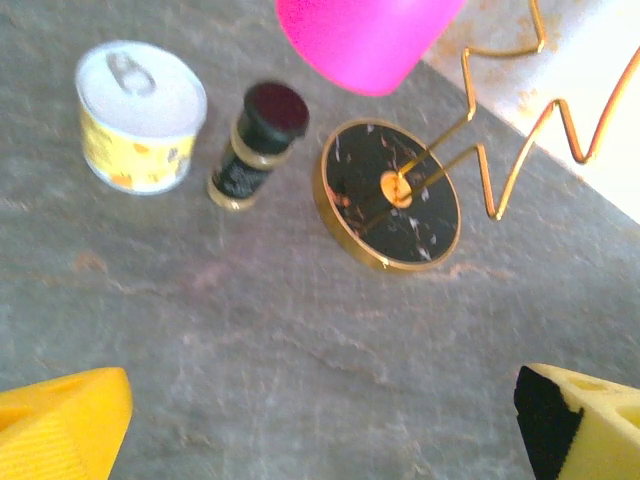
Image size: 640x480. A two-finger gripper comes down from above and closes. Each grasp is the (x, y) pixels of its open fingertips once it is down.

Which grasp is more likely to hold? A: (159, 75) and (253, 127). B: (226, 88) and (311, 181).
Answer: B

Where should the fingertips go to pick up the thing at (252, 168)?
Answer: [[218, 111], [304, 161]]

